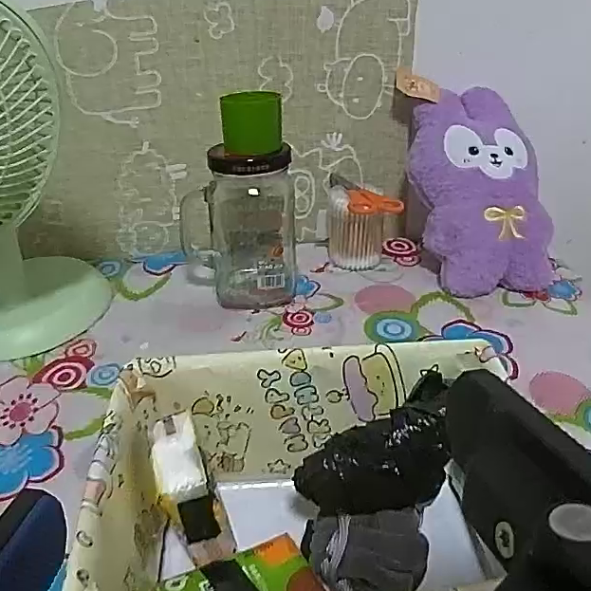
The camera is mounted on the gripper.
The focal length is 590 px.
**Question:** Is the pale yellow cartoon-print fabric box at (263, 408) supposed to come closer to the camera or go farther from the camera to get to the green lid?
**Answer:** farther

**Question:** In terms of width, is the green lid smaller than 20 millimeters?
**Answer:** nope

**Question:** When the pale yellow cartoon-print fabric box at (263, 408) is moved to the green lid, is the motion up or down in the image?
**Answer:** up

